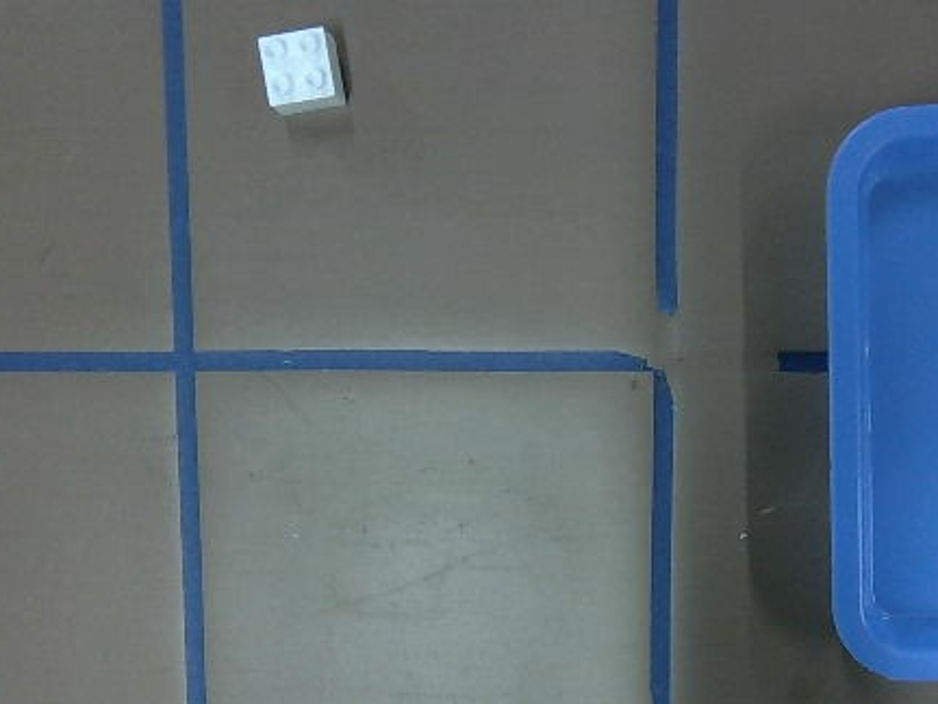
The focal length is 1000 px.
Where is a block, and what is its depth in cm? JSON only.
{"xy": [300, 61], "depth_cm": 48.2}
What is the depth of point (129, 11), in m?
0.491
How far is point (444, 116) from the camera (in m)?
0.491
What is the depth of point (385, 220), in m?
0.497
